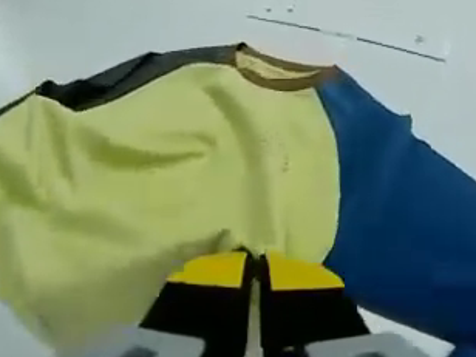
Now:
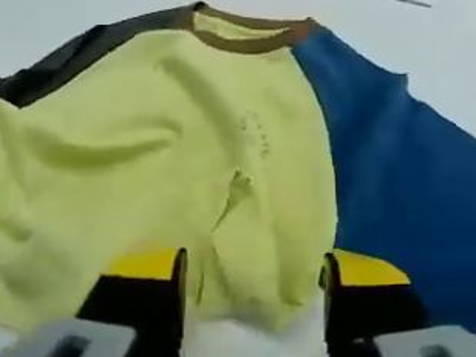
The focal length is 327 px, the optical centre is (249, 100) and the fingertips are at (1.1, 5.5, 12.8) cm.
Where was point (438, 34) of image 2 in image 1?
[450, 84]
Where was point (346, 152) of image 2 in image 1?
[353, 179]
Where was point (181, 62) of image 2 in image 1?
[222, 91]
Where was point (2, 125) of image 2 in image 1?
[54, 124]
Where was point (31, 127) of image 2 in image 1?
[83, 128]
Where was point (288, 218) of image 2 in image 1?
[296, 228]
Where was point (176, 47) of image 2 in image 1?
[219, 78]
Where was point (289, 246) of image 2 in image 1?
[294, 251]
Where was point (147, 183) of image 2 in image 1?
[180, 187]
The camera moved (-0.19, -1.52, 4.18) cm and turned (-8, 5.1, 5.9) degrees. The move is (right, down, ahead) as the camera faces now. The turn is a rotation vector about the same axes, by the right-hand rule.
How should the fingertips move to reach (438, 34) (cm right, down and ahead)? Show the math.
Same point in image 1: (450, 84)
Lens distortion: too large to triangulate
Depth by eye ≈ 27.6 cm
Right of the camera ≈ 18.4 cm
Down from the camera ≈ -6.4 cm
Offset = (right, down, depth) - fingertips = (18.4, -6.4, 27.6) - (1.1, 5.5, 12.8) = (17.3, -11.9, 14.8) cm
Between the fingers? no
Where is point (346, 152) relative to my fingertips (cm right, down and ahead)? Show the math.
Same point in image 1: (353, 179)
Lens distortion: small
With the camera's turn undone = (353, 179) rotated by (8, -5.1, -5.9) degrees = (325, 122)
Disparity in y = 122 - 152 = -30 px
Pixels from centre = 122 - 100 = 22 px
Depth = (focal length * move down - pixels from centre * move ahead) / disparity = (327 * (-1.52) - 22 * 4.18) / (-30) = (-497.04 - 91.96) / (-30) = -589 / (-30) = 19.6 cm
Right of the camera ≈ 6.1 cm
Down from the camera ≈ 3.2 cm
Offset = (right, down, depth) - fingertips = (6.1, 3.2, 19.6) - (1.1, 5.5, 12.8) = (5.0, -2.3, 6.8) cm
Between the fingers? no
